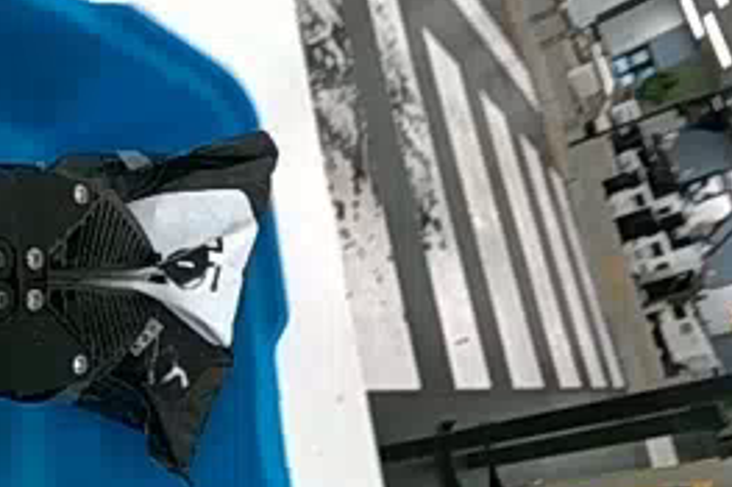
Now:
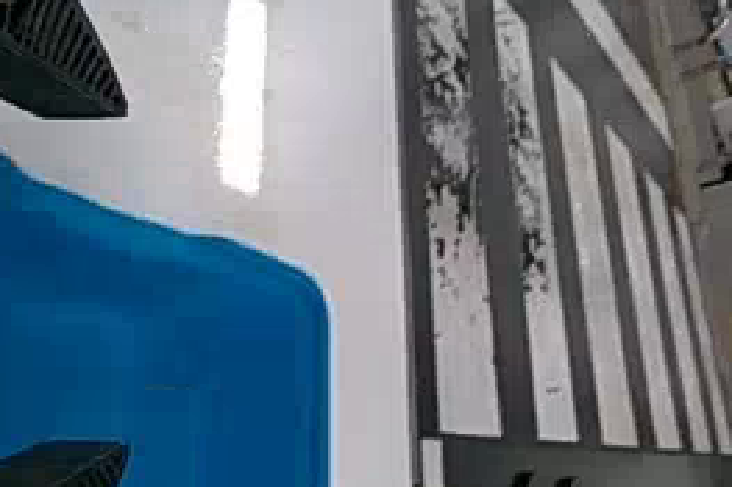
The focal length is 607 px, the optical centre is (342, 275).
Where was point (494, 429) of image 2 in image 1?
[413, 383]
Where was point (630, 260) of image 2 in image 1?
[516, 216]
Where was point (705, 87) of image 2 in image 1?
[561, 54]
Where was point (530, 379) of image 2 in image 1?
[440, 333]
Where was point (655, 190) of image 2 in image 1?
[530, 151]
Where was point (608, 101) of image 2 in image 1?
[478, 68]
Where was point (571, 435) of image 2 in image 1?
[484, 382]
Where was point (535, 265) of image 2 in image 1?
[432, 224]
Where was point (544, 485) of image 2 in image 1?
[465, 432]
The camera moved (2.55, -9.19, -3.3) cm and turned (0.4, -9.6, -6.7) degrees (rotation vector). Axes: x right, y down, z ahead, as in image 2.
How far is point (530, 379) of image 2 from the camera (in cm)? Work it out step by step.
Same point in image 1: (440, 333)
Lens distortion: small
With the camera's turn undone = (440, 333) rotated by (-0.4, 9.6, 6.7) degrees = (540, 357)
Parallax in y = 357 - 379 = -22 px
Pixels from centre = 357 - 275 = 82 px
Depth = (focal length * move down - pixels from centre * move ahead) / parallax = (607 * (-9.19) - 82 * (-3.3)) / (-22) = (-5578.33 - (-270.6)) / (-22) = -5307.73 / (-22) = 241.3 cm
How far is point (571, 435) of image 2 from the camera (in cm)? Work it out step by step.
Same point in image 1: (484, 382)
Lens distortion: small
With the camera's turn undone = (484, 382) rotated by (-0.4, 9.6, 6.7) degrees = (582, 415)
Parallax in y = 415 - 435 = -20 px
Pixels from centre = 415 - 275 = 140 px
Depth = (focal length * move down - pixels from centre * move ahead) / parallax = (607 * (-9.19) - 140 * (-3.3)) / (-20) = (-5578.33 - (-462)) / (-20) = -5116.33 / (-20) = 255.8 cm
